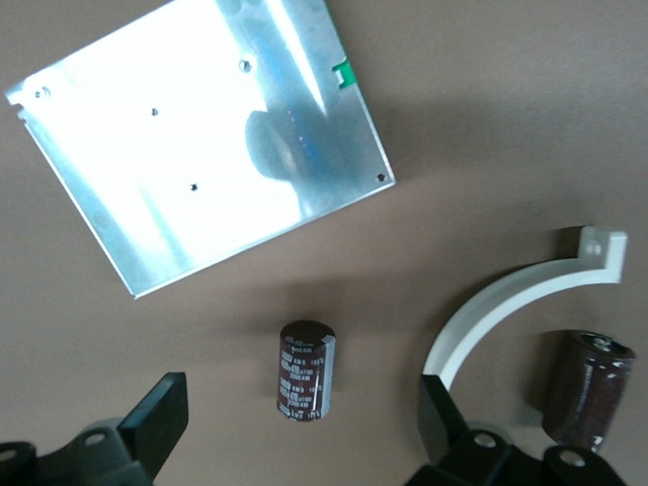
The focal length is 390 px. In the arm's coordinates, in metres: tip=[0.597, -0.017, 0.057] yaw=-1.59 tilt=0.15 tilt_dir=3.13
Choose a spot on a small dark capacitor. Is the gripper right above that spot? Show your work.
Small dark capacitor: pixel (305, 371)
Spot straight below the gripper: (306, 353)
Error right in the picture ≈ -0.001 m
Error up in the picture ≈ -0.010 m
Picture right, in the arm's axes = (cos(yaw), sin(yaw)) = (cos(-1.59), sin(-1.59)) = (-0.019, -1.000)
Picture up, in the arm's axes = (-sin(yaw), cos(yaw)) = (1.000, -0.019)
Move = error right × picture right + error up × picture up = -0.001 × (-0.019, -1.000) + (-0.010) × (1.000, -0.019) = (-0.010, 0.001) m
Goal = tip + move = (0.597, -0.017) + (-0.010, 0.001) = (0.587, -0.016) m
Distance to move = √((-0.010)² + 0.001²) = 0.010 m
Lined up (within 0.02 m)? 0.010 < 0.02, so yes
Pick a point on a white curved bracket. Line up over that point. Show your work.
White curved bracket: pixel (506, 297)
Spot straight below the gripper: (306, 353)
Error right in the picture ≈ 0.102 m
Error up in the picture ≈ 0.025 m
Picture right, in the arm's axes = (cos(yaw), sin(yaw)) = (cos(-1.59), sin(-1.59)) = (-0.019, -1.000)
Picture up, in the arm's axes = (-sin(yaw), cos(yaw)) = (1.000, -0.019)
Move = error right × picture right + error up × picture up = 0.102 × (-0.019, -1.000) + 0.025 × (1.000, -0.019) = (0.023, -0.102) m
Goal = tip + move = (0.597, -0.017) + (0.023, -0.102) = (0.620, -0.119) m
Distance to move = √(0.023² + (-0.102)²) = 0.105 m
Lined up before the move (within 0.02 m)? 0.105 ≥ 0.02, so no
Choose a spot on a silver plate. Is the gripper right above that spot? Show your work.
Silver plate: pixel (203, 137)
Spot straight below the gripper: (306, 353)
Error right in the picture ≈ -0.038 m
Error up in the picture ≈ 0.106 m
Picture right, in the arm's axes = (cos(yaw), sin(yaw)) = (cos(-1.59), sin(-1.59)) = (-0.019, -1.000)
Picture up, in the arm's axes = (-sin(yaw), cos(yaw)) = (1.000, -0.019)
Move = error right × picture right + error up × picture up = -0.038 × (-0.019, -1.000) + 0.106 × (1.000, -0.019) = (0.107, 0.036) m
Goal = tip + move = (0.597, -0.017) + (0.107, 0.036) = (0.704, 0.019) m
Distance to move = √(0.107² + 0.036²) = 0.113 m
Lined up (within 0.02 m)? 0.113 ≥ 0.02, so no
